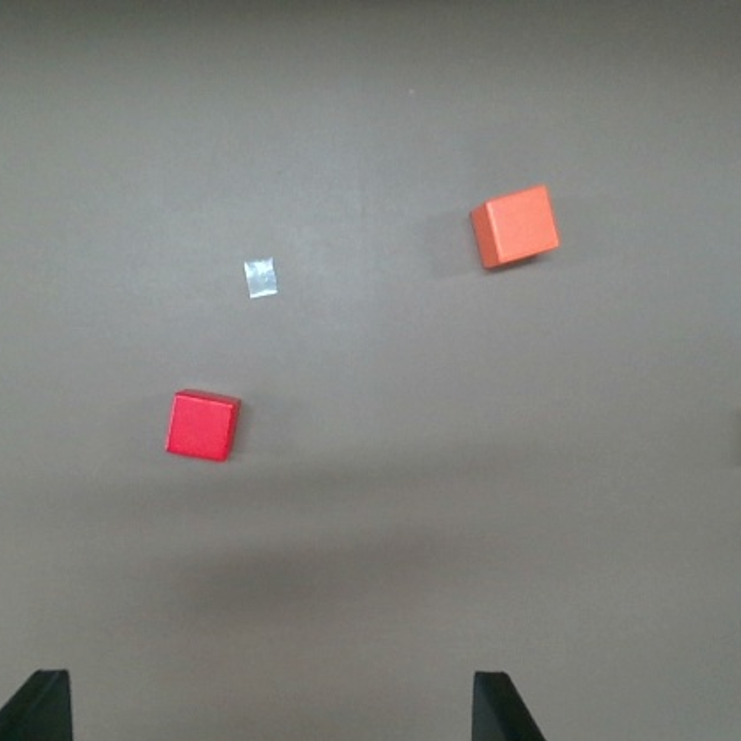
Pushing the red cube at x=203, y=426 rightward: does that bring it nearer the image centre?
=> yes
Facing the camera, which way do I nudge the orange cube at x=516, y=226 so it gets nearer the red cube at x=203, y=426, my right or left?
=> right
